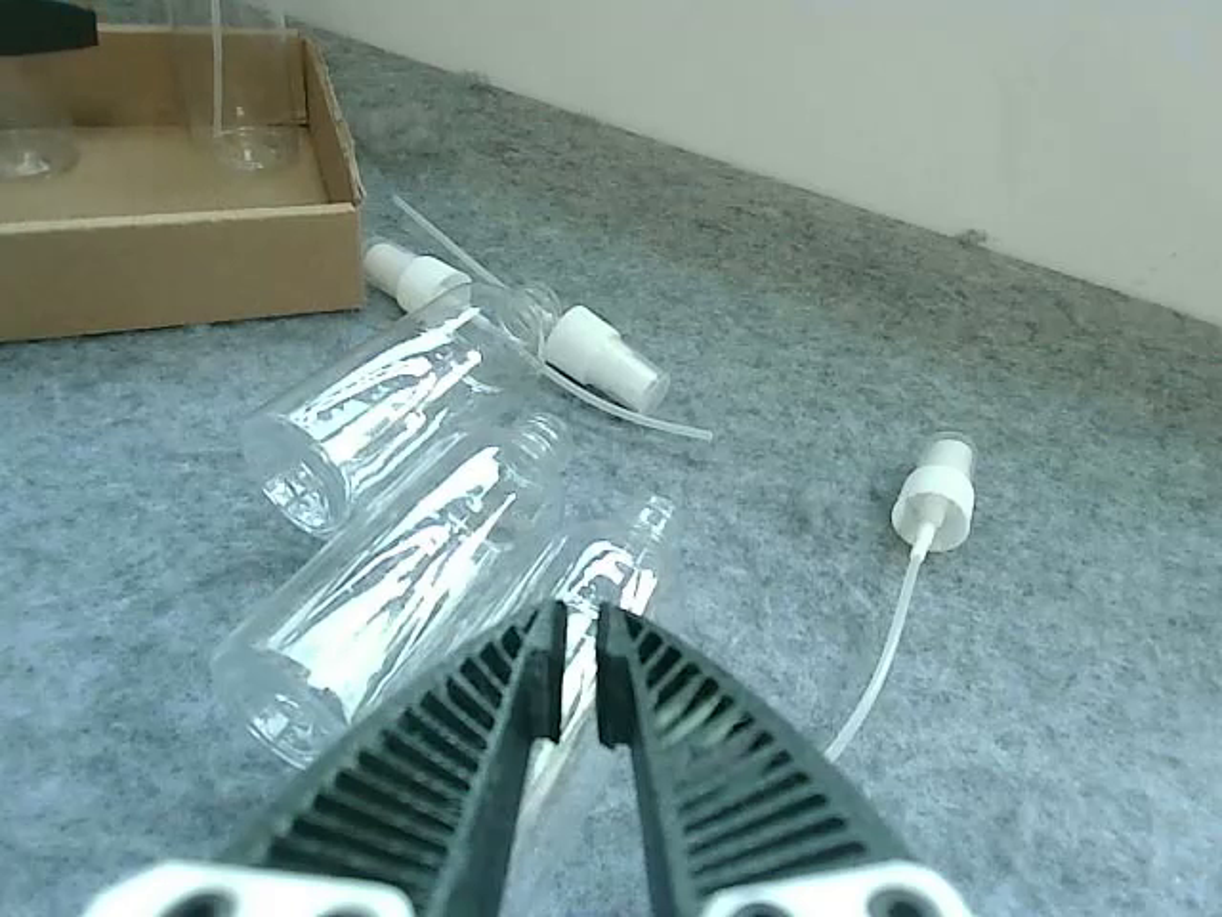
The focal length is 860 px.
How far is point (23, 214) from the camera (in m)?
0.32
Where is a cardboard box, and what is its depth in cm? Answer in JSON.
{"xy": [149, 237], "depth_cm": 25.7}
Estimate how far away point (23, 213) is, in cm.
31.6
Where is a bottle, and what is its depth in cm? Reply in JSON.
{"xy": [375, 606], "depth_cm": 19.8}
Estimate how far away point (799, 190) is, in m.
0.43
